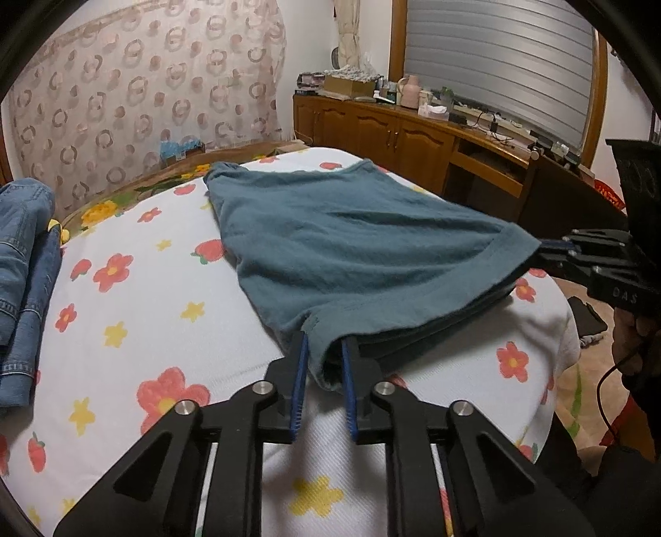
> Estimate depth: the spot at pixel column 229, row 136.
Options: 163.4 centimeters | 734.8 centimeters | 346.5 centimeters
163.4 centimeters
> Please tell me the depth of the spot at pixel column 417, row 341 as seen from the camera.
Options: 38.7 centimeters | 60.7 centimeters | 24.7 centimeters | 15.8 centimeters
15.8 centimeters
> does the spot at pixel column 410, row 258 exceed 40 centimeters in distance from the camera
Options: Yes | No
No
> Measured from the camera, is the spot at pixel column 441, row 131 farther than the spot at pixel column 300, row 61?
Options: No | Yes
No
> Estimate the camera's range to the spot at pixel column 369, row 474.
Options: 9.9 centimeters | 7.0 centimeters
9.9 centimeters
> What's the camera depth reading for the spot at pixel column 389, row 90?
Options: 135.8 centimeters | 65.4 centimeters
135.8 centimeters
